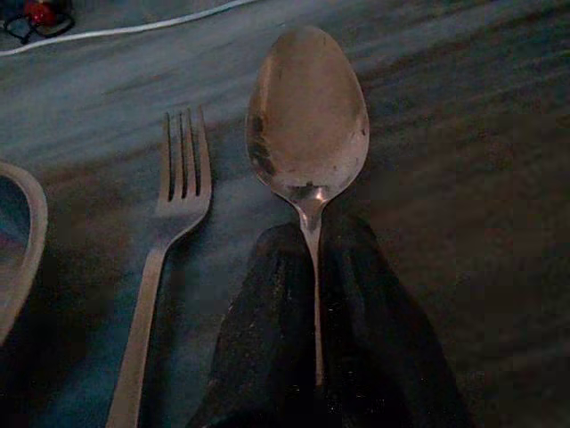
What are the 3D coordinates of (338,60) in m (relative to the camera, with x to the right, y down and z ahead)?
(0.018, -0.049, 0.119)

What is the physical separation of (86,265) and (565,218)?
146 millimetres

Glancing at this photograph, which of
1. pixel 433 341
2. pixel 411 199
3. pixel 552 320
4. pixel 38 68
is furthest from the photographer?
pixel 38 68

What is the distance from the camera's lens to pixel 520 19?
0.507ft

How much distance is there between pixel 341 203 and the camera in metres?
0.115

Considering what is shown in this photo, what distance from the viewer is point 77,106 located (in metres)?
0.204

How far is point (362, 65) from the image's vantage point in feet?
0.528

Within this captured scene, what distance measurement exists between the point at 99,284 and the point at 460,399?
0.105m

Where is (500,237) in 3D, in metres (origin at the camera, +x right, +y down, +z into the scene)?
(0.059, 0.008, 0.098)

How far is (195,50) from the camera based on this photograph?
0.210 m

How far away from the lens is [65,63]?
0.248m

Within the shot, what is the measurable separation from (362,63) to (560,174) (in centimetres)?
9.1

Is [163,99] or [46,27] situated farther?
[46,27]

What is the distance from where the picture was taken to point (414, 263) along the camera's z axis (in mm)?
98

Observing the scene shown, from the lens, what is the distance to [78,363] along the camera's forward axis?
3.85 inches

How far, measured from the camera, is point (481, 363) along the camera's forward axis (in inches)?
3.15

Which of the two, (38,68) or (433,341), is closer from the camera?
(433,341)

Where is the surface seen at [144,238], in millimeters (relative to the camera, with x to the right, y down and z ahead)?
(-47, 10, 122)

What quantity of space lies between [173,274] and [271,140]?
0.052 m

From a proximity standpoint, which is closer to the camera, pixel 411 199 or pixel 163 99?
pixel 411 199

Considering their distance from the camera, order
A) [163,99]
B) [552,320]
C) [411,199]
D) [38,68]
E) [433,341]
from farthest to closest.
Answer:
[38,68] → [163,99] → [411,199] → [552,320] → [433,341]

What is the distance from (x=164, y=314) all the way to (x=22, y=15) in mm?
350

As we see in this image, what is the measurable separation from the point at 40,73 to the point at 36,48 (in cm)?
4.9
